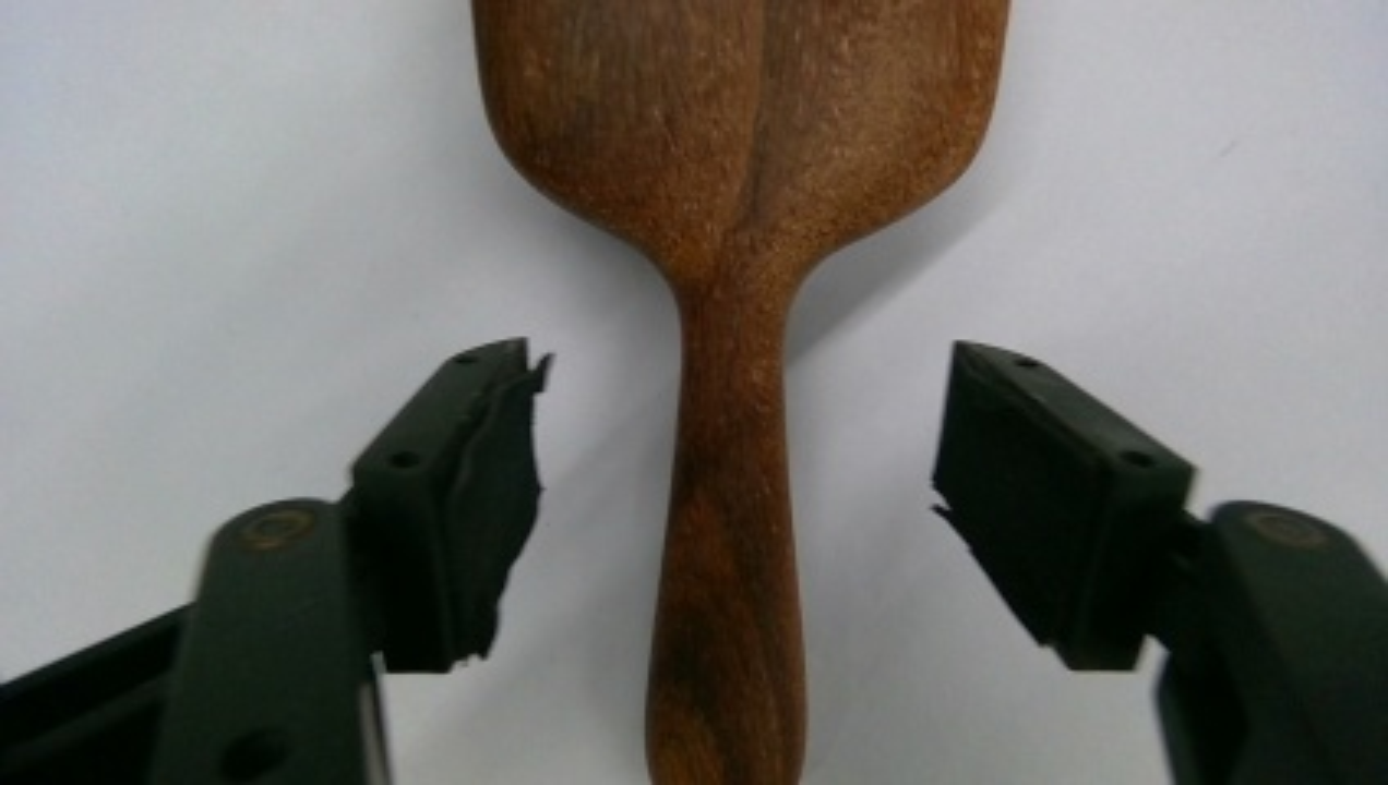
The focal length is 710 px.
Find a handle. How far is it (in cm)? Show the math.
Pixel: (725, 698)
Edge pixels: (669, 533), (790, 533)
Span in the image = 790 - 669 = 121 px
Physical span ≈ 2.1 cm
Depth = focal length · physical span / span in the image = 710 · 2.1 / 121 = 12.3 cm
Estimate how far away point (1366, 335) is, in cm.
14.4
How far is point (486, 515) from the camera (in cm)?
8.1
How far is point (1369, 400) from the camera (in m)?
0.14
